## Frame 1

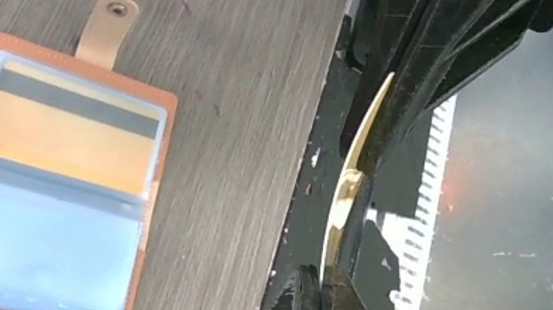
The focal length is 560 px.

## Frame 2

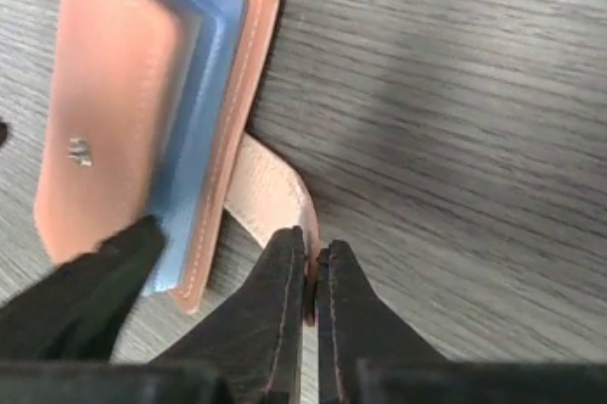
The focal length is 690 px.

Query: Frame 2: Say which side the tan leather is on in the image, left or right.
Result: left
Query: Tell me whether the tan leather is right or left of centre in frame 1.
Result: left
